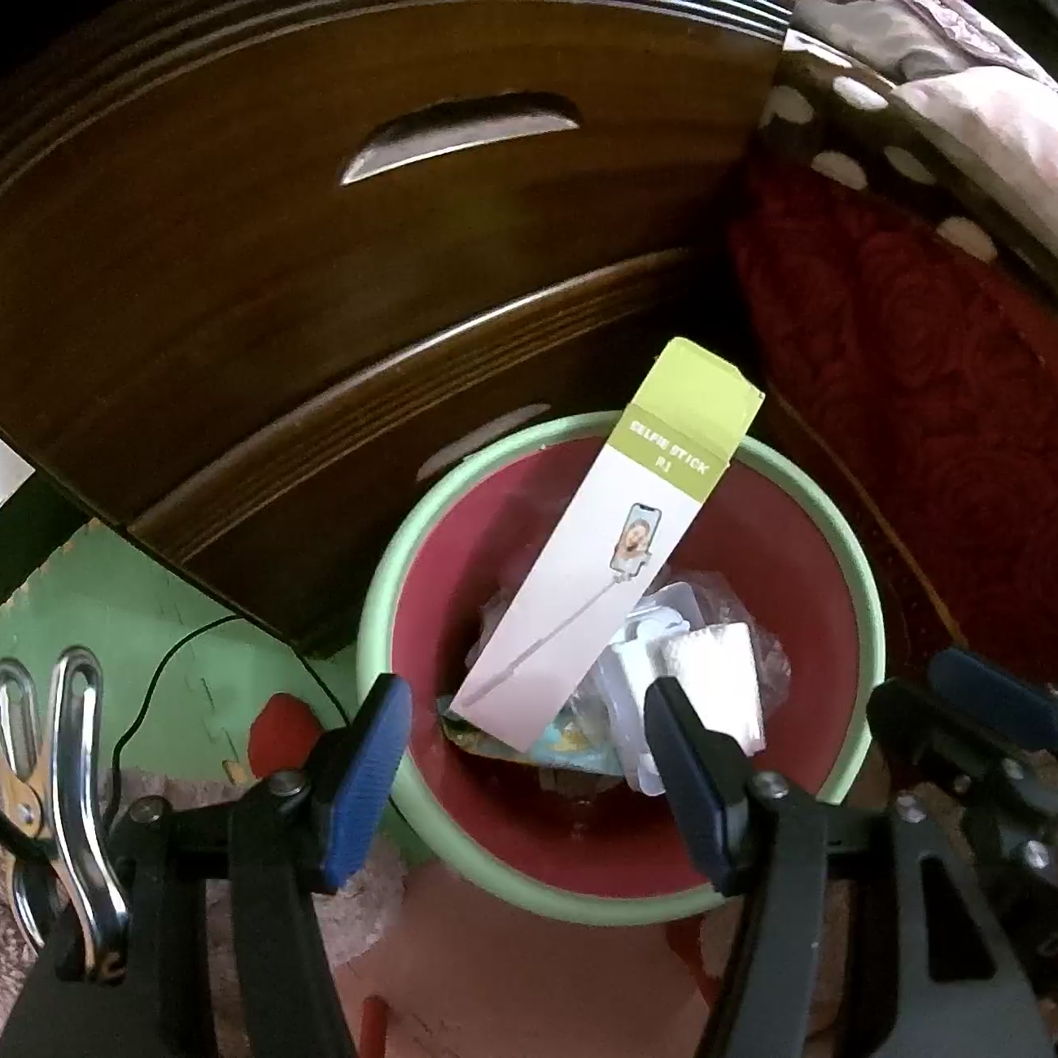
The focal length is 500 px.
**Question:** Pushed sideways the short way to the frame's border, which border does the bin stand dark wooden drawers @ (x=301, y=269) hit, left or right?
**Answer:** left

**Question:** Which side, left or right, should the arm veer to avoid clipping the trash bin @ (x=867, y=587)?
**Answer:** left

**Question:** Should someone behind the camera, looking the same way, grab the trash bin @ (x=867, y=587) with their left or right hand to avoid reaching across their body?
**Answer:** right

